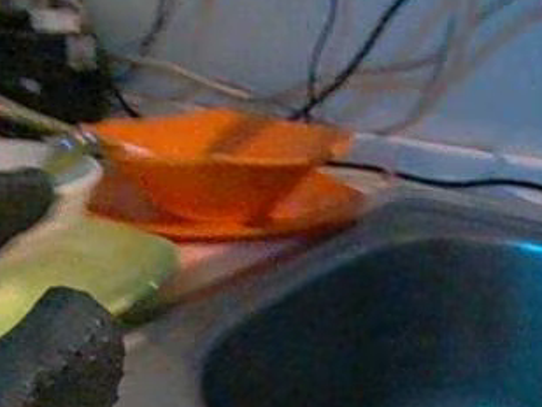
Measured in 3D, the distance from the point at (118, 241) to the point at (114, 281) is 5.0cm.
Of the point at (88, 344) and the point at (118, 241), the more remote from the camera is the point at (118, 241).
The depth of the point at (441, 286) is 50.4cm.
The distance of the point at (88, 344) from the point at (449, 92) is about 55.0cm.
